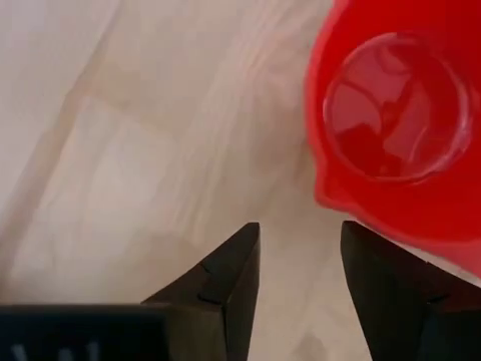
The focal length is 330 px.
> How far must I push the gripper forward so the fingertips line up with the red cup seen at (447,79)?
1.5 in.
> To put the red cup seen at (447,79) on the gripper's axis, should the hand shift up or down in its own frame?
Up.
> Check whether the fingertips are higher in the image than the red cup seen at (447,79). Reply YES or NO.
NO.
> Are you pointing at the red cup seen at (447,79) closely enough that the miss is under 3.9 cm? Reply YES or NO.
NO.
